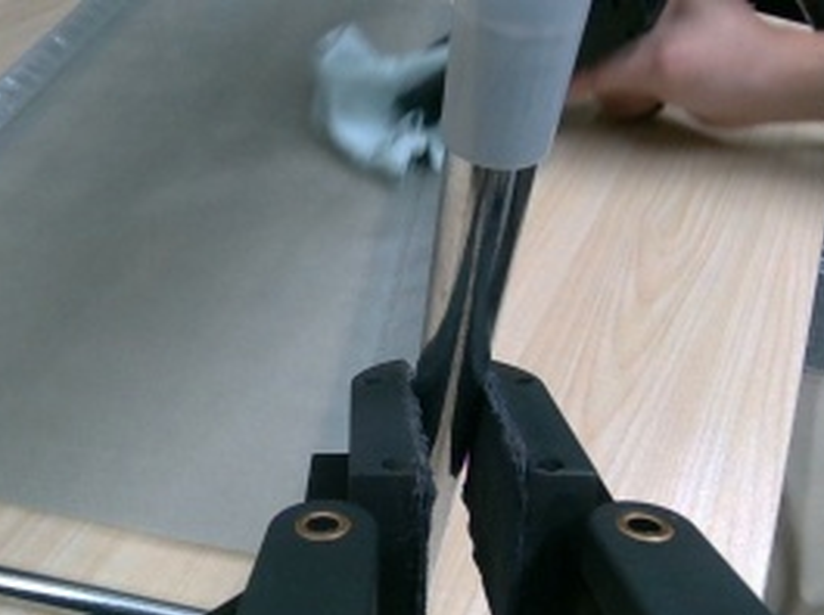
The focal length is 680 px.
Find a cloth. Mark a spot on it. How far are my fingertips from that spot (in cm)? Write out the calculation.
Where the fingertips would meet: at (440, 417), depth ≈ 11.4 cm
Cloth: at (380, 135), depth ≈ 35.4 cm
Ahead = object depth − fingertip depth = 35.4 − 11.4 = 24.0 cm
Right of the fingertips ≈ -1.1 cm
Down from the fingertips ≈ -13.2 cm
Total distance = √(ahead² + right² + down²) = √(24.0² + (-1.1)² + (-13.2)²) = 27.4 cm
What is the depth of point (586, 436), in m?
0.255
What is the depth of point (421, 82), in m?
0.345
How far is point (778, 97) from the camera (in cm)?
32.3
